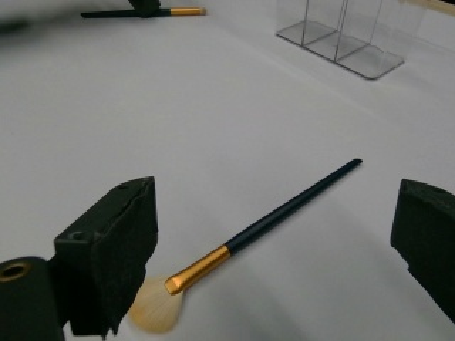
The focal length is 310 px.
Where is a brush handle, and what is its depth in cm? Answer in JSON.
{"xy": [252, 233], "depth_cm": 16.9}
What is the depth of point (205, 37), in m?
0.33
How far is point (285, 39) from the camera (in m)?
0.33
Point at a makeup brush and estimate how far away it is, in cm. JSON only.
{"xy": [152, 313], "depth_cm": 14.2}
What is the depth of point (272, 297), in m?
0.15
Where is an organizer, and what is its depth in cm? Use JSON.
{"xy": [359, 31], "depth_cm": 25.5}
